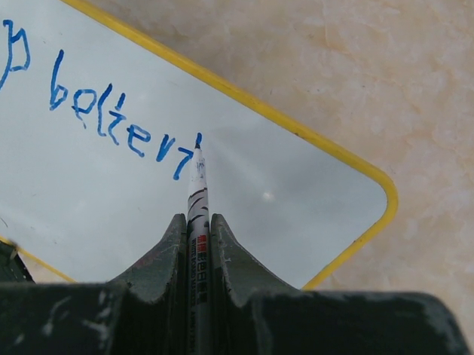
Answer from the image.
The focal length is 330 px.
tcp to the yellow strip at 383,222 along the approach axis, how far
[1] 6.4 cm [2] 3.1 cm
2
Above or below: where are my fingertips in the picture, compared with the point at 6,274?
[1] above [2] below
1
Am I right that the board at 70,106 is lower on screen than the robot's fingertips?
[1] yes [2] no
2
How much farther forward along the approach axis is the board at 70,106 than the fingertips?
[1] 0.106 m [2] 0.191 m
1
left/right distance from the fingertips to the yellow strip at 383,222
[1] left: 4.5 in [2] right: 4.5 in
2
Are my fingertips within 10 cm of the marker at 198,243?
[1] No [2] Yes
2
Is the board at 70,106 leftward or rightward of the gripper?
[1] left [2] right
1
